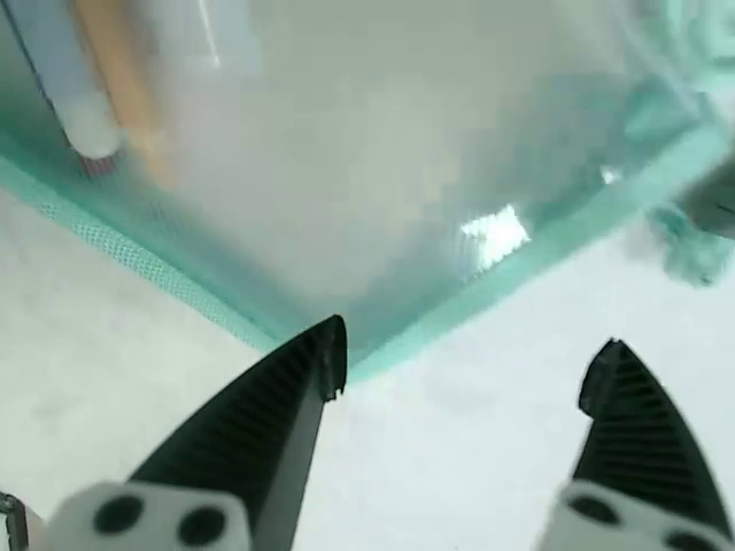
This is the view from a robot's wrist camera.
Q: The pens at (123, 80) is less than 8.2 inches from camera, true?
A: yes
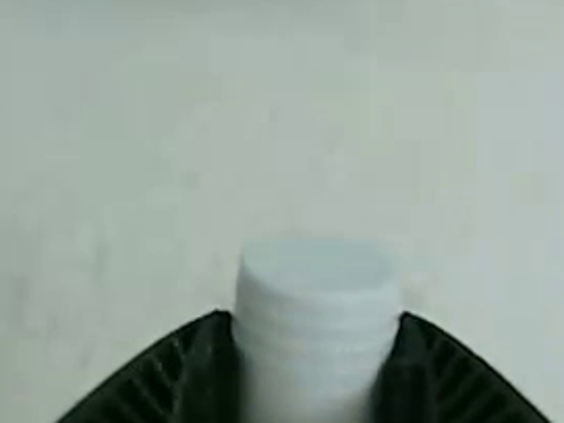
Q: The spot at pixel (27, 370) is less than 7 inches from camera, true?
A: no
